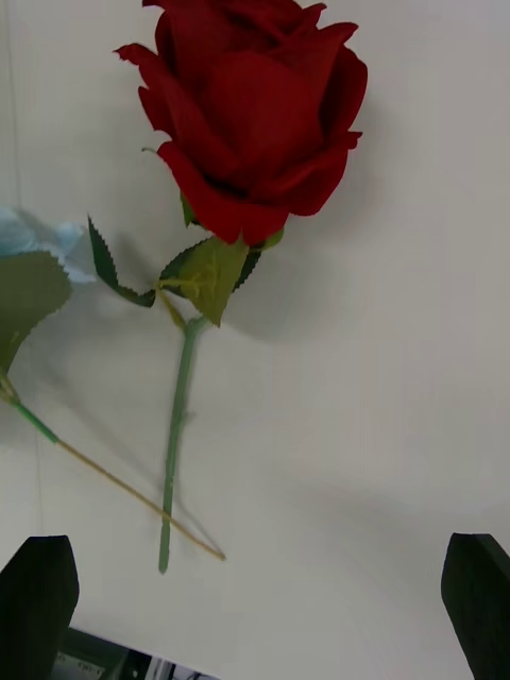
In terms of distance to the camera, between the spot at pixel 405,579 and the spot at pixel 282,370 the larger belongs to the spot at pixel 405,579.
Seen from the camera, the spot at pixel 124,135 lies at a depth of 196 mm.
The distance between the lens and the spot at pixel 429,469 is 225 mm.
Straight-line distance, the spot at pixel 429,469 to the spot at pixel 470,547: 146 mm.
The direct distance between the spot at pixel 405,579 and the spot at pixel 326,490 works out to 80 mm.
